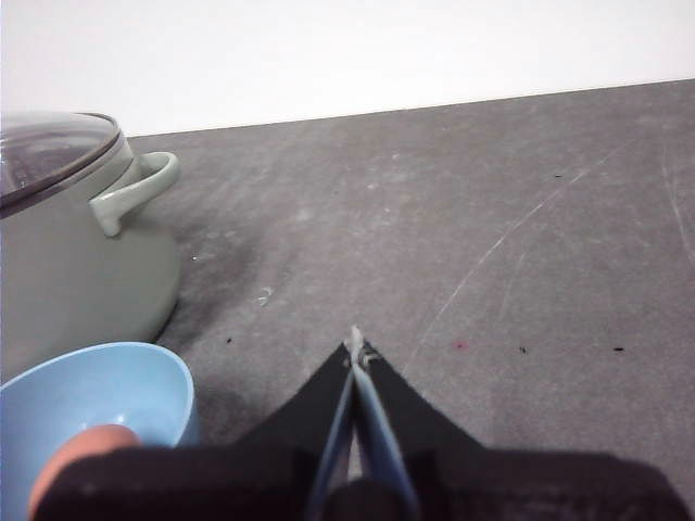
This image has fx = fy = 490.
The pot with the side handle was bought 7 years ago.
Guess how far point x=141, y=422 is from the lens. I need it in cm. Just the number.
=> 27.0
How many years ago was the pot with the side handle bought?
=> The pot was bought 7 years ago.
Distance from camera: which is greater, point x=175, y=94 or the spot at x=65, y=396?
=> point x=175, y=94
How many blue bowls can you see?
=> I can see one blue bowl.
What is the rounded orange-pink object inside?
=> It is inside the blue bowl.
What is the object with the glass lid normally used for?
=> It is a pot, normally used for cooking food.
